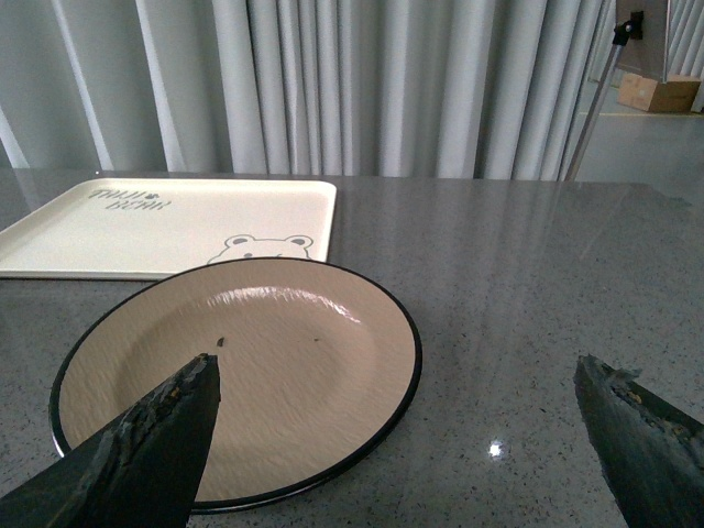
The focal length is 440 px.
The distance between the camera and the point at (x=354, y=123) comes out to 26.6 inches.
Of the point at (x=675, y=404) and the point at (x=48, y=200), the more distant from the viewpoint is the point at (x=48, y=200).
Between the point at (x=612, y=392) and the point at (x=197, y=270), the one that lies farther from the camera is the point at (x=197, y=270).
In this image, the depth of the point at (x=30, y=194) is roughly 25.0 inches.
